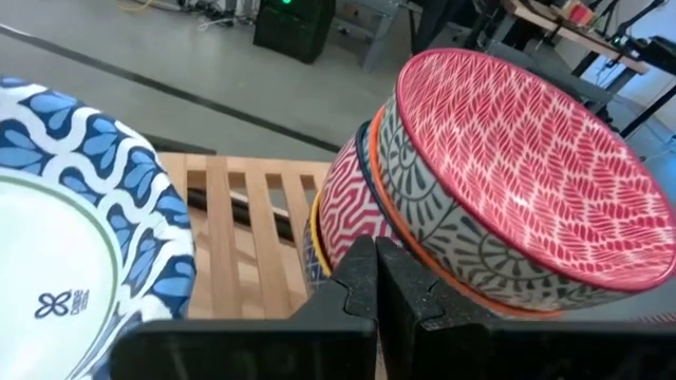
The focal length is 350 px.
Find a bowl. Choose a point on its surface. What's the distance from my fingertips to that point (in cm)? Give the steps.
Where the fingertips would meet: pixel (376, 251), depth ≈ 10.9 cm
Bowl: pixel (529, 200), depth ≈ 17.4 cm
Forward = object depth - fingertip depth = 17.4 - 10.9 = 6.5 cm
Right of the fingertips ≈ 8.4 cm
Down from the fingertips ≈ -1.5 cm
Straight-line distance = √(forward² + right² + down²) = √(6.5² + 8.4² + (-1.5)²) = 10.7 cm
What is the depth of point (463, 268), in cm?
10.9
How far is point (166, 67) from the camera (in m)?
2.121
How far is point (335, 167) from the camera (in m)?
0.153
